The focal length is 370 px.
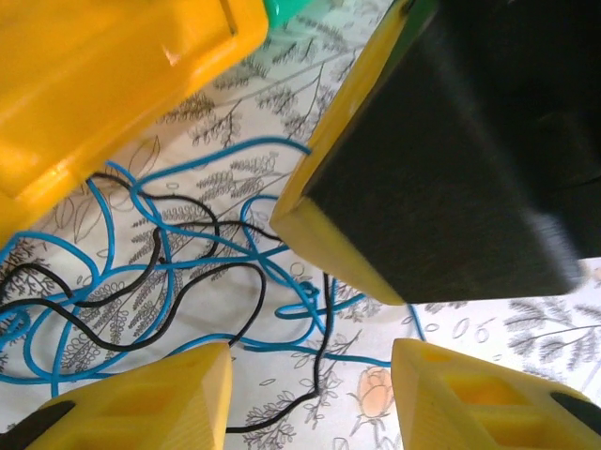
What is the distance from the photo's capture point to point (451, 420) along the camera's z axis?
58 mm

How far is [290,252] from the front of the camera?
14.9 centimetres

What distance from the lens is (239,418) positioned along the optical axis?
0.13 meters

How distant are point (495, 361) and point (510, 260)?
0.392 ft

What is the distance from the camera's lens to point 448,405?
0.06 m

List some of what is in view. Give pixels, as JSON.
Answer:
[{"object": "cables", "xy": [179, 272]}]

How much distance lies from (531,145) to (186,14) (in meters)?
0.11

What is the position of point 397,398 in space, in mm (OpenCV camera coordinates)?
(23, 42, 88)

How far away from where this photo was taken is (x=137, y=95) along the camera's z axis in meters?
0.11

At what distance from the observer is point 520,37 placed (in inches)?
2.00

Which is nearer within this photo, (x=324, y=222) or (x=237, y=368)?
(x=324, y=222)

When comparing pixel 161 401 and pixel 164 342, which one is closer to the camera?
pixel 161 401

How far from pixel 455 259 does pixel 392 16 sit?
54 millimetres

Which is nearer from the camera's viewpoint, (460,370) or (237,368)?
(460,370)

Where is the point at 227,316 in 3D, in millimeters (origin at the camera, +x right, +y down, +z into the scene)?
(-28, 34, 136)

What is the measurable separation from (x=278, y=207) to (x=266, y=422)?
0.08m

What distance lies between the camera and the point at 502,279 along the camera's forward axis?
7.0cm

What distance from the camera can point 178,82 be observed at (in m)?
0.12
